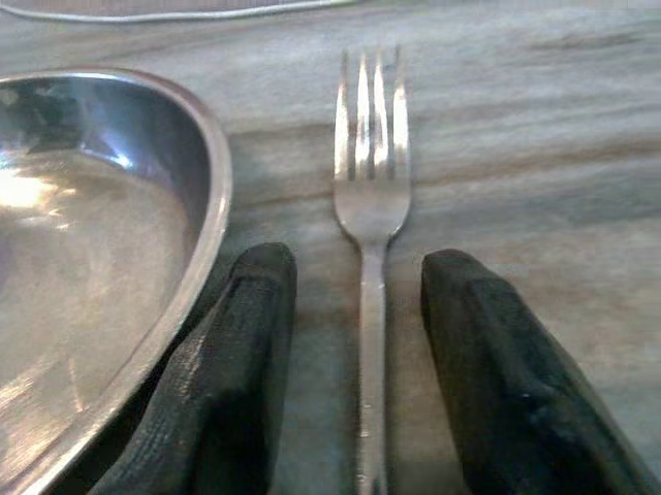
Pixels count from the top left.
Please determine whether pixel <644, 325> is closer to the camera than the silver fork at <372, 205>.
yes
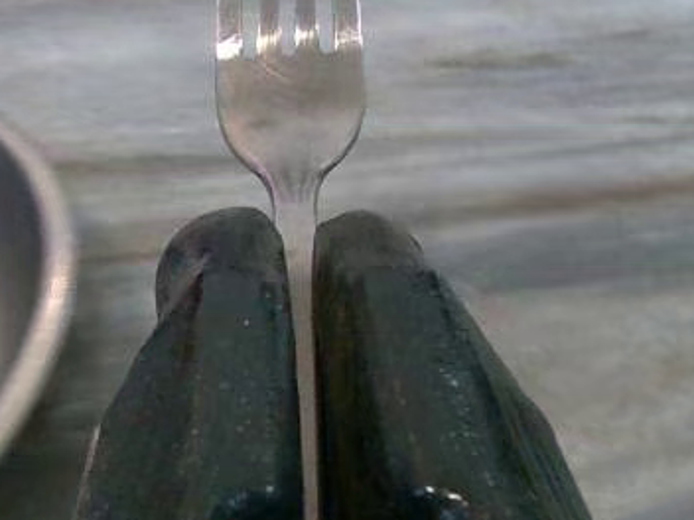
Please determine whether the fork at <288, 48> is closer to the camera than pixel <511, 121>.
yes
